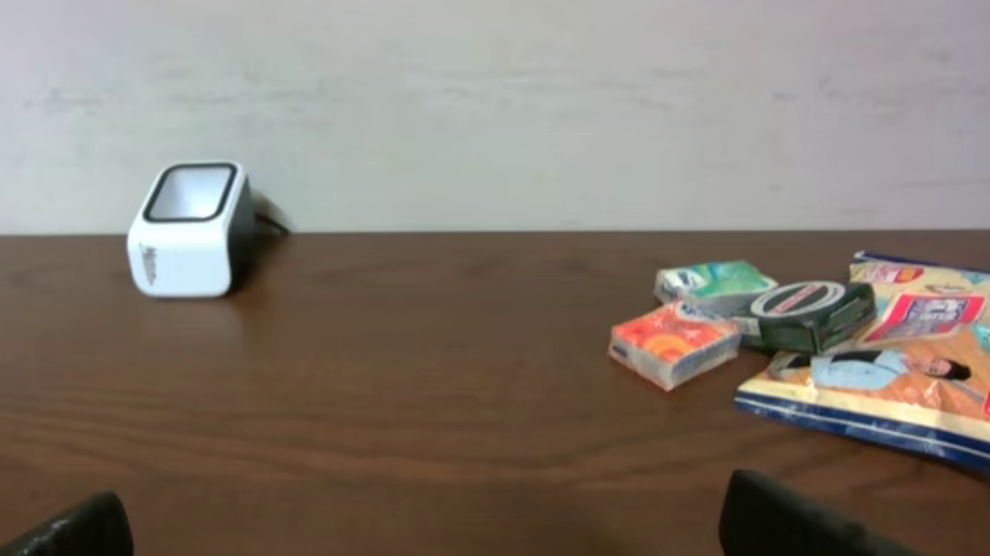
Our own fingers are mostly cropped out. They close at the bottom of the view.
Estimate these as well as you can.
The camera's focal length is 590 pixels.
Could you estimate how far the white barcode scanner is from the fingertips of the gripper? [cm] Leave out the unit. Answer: 44.4
